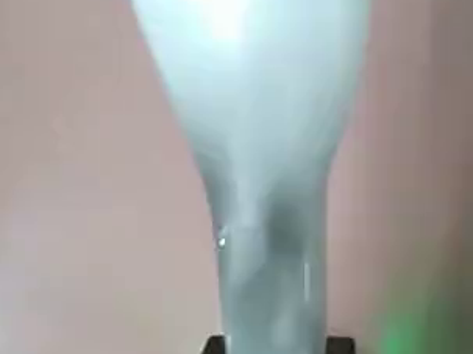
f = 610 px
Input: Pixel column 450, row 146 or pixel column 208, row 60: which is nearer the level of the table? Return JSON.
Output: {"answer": "pixel column 450, row 146"}
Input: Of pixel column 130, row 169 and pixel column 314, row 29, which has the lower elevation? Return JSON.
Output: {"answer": "pixel column 130, row 169"}
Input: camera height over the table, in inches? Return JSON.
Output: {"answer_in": 10}
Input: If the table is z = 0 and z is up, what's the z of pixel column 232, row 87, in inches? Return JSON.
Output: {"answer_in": 7}
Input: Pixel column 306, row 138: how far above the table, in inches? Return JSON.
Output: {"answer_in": 7}
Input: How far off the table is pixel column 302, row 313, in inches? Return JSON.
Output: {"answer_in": 8}
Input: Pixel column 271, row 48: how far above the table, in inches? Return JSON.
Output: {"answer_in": 7}
